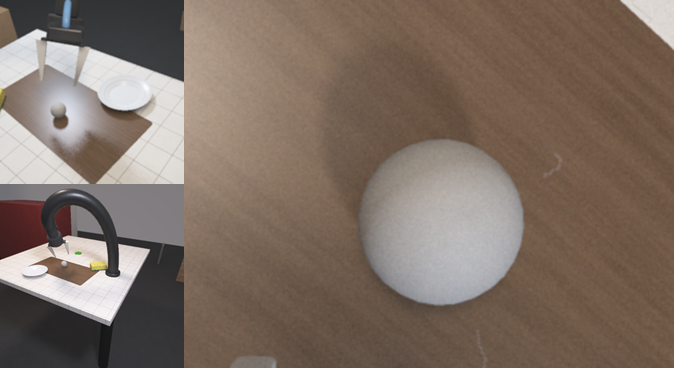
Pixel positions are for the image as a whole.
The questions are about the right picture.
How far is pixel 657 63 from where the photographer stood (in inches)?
9.53

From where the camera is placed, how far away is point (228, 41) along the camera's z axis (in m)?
0.214

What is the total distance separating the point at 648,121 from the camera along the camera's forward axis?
0.792ft

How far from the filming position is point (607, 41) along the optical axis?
239 mm

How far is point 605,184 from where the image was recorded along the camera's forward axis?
238 millimetres

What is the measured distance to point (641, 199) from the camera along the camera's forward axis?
9.47 inches

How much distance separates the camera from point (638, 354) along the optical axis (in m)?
0.240

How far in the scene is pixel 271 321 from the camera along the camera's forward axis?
0.216m
